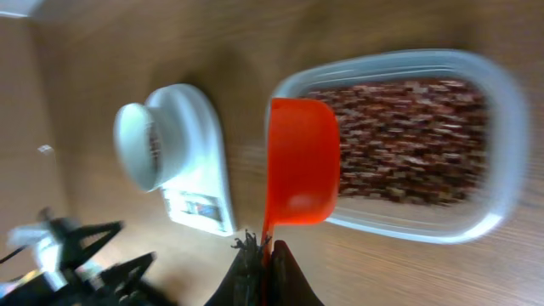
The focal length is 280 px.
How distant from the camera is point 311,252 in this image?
0.33 metres

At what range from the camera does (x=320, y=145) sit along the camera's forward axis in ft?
0.33

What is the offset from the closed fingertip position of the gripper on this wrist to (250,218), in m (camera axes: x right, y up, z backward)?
(-0.027, -0.058, -0.290)

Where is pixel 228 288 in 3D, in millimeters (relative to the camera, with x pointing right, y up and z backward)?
(-9, -30, -61)

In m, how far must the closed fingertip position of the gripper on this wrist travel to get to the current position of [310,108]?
0.06

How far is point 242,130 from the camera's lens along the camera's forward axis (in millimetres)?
362

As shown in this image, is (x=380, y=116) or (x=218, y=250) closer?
(x=380, y=116)

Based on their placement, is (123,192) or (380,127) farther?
(123,192)

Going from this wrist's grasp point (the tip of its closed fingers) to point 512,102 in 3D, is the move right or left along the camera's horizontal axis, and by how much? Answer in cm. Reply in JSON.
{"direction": "right", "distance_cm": 12.3}

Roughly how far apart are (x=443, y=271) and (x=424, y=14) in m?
0.22

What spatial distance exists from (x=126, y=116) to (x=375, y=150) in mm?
338

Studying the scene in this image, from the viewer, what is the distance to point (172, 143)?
0.35 metres

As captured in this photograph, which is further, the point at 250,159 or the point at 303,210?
the point at 250,159

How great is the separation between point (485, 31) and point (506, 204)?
125 millimetres

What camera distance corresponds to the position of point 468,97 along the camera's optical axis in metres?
0.18

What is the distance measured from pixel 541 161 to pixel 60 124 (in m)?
1.06

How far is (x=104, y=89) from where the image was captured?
60.4cm

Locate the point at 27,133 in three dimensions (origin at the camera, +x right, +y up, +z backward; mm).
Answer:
(-786, 63, -887)

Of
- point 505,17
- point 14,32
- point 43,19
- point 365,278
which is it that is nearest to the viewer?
point 505,17

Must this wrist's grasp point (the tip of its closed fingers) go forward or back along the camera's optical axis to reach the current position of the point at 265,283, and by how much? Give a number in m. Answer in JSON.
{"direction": "back", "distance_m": 0.020}

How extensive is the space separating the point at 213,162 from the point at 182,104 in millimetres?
89

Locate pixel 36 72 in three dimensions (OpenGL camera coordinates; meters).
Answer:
(-0.766, 0.262, -0.896)

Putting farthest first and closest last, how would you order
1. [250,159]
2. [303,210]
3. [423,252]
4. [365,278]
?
[250,159] > [365,278] > [423,252] > [303,210]

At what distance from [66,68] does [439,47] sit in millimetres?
859

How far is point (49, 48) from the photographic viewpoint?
0.78 metres

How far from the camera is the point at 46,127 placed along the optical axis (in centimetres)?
92.6

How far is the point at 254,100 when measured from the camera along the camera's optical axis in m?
0.34
